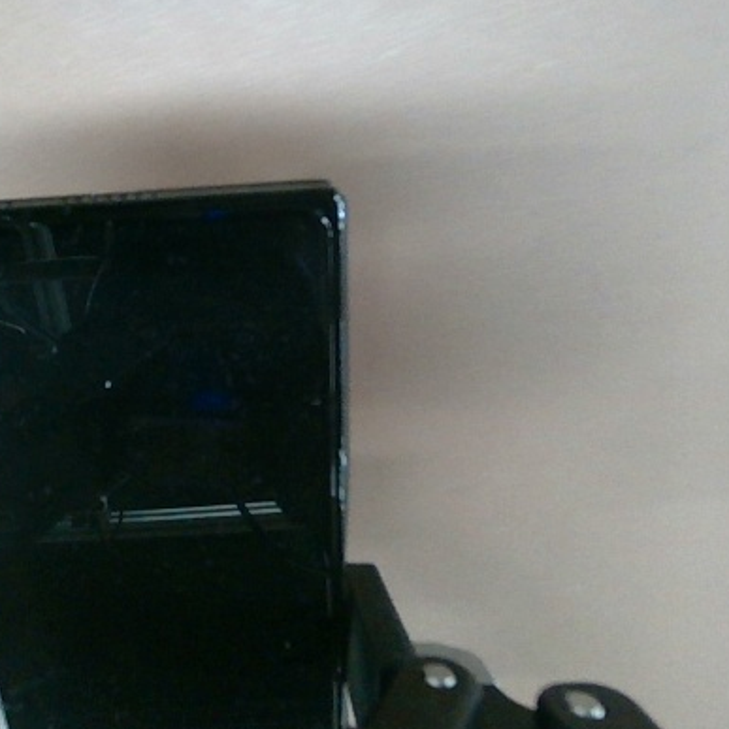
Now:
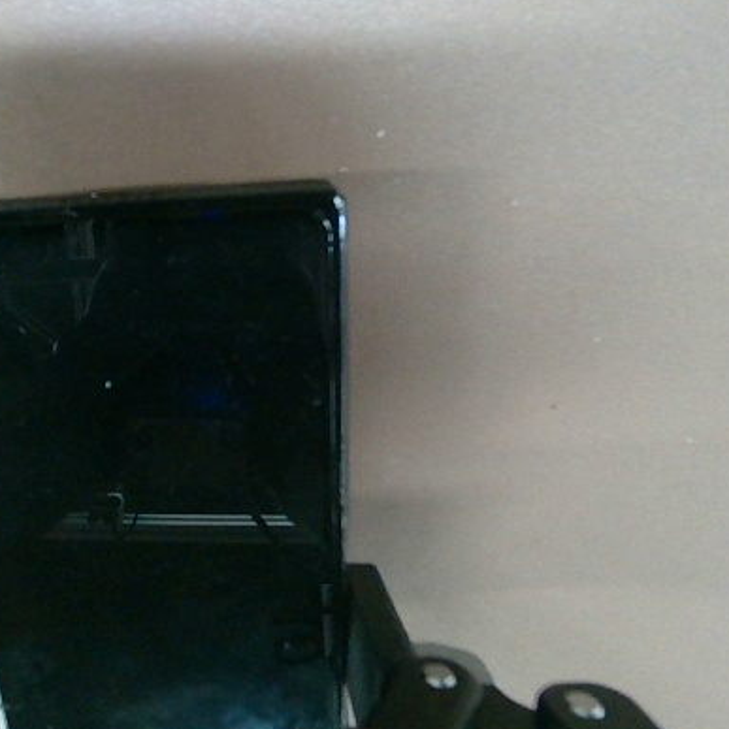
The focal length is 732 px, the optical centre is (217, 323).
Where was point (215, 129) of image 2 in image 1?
hidden
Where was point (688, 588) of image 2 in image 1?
[481, 576]
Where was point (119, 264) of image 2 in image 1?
moved
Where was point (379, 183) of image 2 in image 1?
hidden
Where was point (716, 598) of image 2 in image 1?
[505, 583]
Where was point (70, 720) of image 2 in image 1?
moved
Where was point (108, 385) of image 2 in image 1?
moved
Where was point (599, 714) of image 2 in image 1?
on the gripper
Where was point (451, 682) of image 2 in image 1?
on the gripper
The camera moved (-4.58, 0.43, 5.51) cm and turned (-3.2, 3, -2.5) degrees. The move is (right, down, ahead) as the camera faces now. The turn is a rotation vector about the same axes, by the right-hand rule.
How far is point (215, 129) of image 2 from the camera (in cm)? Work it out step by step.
In image 1: hidden, so can't triangulate
Depth by eye ≈ 13.3 cm
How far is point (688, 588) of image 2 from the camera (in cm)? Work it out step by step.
In image 1: (481, 576)
Lens distortion: small
Corrected for the turn = (481, 576) rotated by (3.2, -3, 2.5) degrees = (424, 537)
Parallax in x = 424 - 688 = -264 px
Pixels from centre = 424 - 217 = 207 px
Depth = (focal length × move right - pixels from centre × move ahead) / parallax = (732 × (-4.58) - 207 × 5.51) / (-264) = (-3352.56 - 1140.57) / (-264) = -4493.13 / (-264) = 17.0 cm
